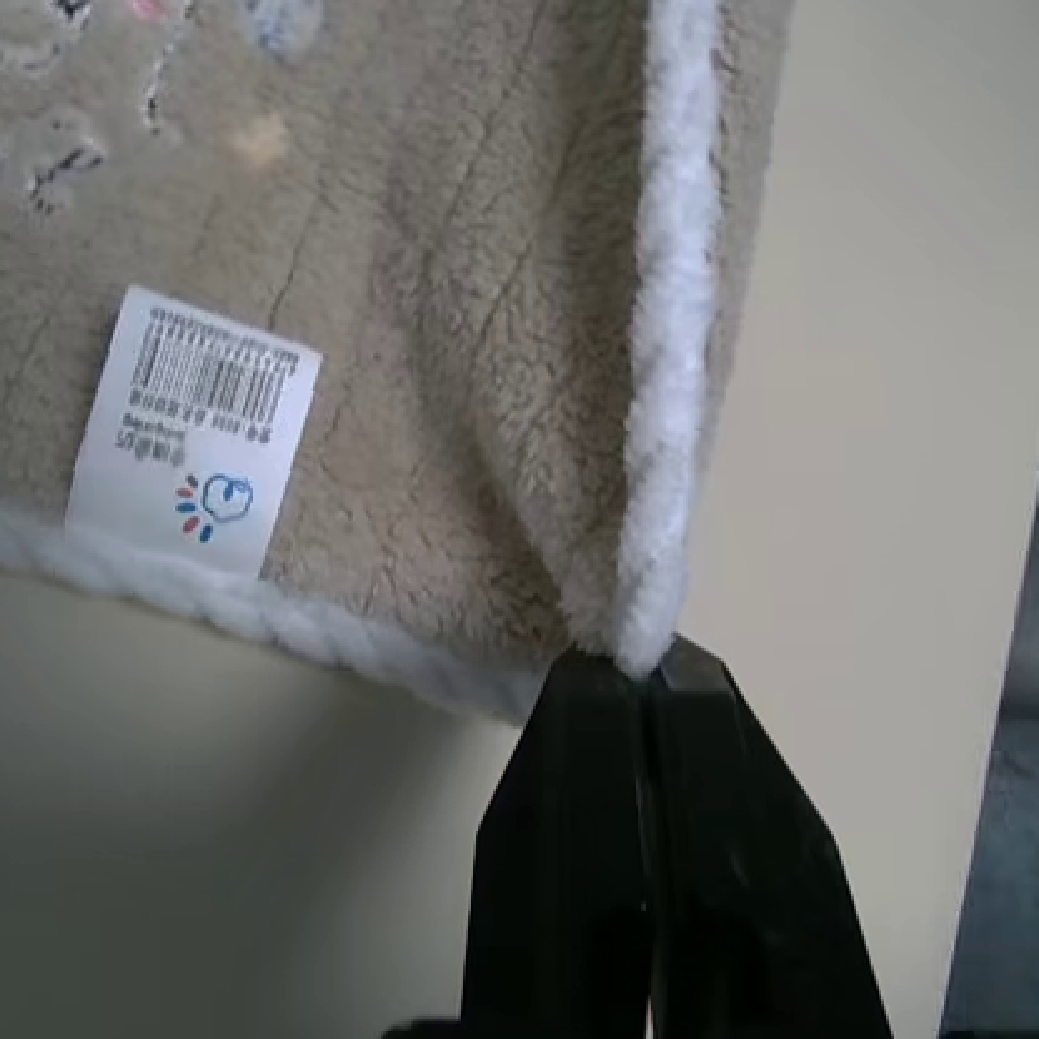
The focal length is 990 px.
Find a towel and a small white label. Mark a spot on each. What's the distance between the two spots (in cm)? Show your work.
Towel: at (464, 174), depth: about 12.7 cm
Small white label: at (201, 401), depth: about 11.8 cm
Offset across the image: about 4.4 cm
Depth offset = 12.7 - 11.8 = 0.9 cm
Total distance = sqrt(offset across the image^2 + depth offset^2) = sqrt(4.4^2 + 0.9^2) = 4.5 cm
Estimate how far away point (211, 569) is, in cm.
12.1
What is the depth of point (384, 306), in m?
0.12
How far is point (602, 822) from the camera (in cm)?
7.9
